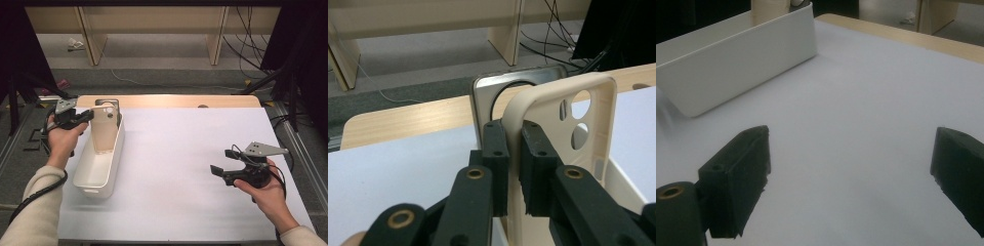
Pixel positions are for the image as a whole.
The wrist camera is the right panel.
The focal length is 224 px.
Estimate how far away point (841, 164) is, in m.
0.249
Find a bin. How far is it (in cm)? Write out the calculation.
Pixel: (731, 61)
Edges: (658, 86), (814, 29)
Apparent size = √((814 − 658)² + (86 − 29)²) = 166 px
Physical size ≈ 26.0 cm
Depth = focal length × physical size / apparent size = 224 × 26.0 / 166 = 35.1 cm
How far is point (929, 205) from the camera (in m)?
0.201
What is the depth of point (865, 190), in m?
0.223
